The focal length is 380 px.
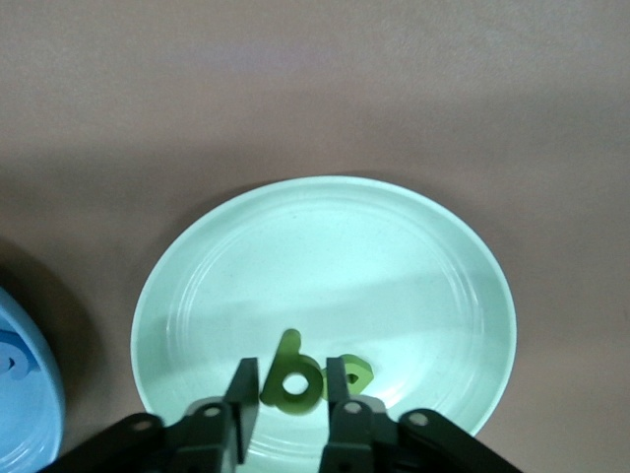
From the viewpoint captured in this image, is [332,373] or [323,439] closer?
[332,373]

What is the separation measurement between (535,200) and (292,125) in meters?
0.137

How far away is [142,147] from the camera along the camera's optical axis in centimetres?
18.7

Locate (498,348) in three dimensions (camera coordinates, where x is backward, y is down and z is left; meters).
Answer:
(-0.206, 0.060, -0.099)

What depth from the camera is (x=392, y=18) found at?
174 millimetres

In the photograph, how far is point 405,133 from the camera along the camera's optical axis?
191mm

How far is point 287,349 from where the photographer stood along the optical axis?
14.8cm

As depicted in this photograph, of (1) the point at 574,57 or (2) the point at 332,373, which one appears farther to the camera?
(1) the point at 574,57

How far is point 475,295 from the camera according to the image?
204mm

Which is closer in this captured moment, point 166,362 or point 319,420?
point 166,362

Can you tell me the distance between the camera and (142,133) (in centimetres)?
18.5

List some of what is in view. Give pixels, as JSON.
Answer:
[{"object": "green letter", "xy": [293, 378]}]

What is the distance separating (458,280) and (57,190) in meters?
0.213

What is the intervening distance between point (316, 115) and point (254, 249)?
0.243ft

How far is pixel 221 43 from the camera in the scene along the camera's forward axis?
0.572 feet

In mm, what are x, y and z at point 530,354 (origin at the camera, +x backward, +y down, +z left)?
(-239, 73, -135)

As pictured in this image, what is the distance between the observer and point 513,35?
0.179 meters

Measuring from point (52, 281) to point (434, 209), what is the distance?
0.675ft
